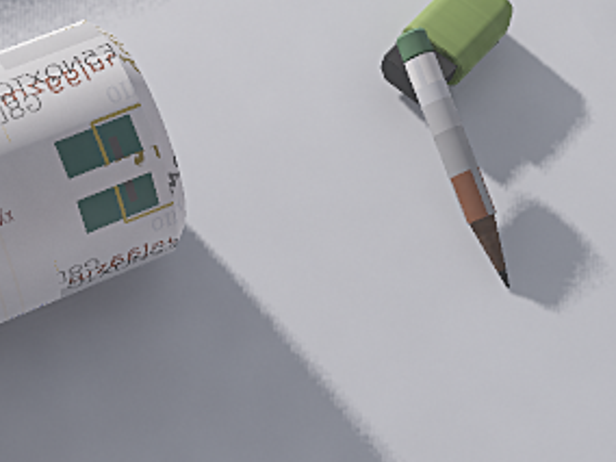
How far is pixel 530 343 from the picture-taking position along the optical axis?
0.459 m

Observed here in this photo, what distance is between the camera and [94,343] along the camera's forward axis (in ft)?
1.434

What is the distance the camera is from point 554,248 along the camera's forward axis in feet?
1.567

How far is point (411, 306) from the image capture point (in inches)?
18.08

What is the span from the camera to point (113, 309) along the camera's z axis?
444 millimetres
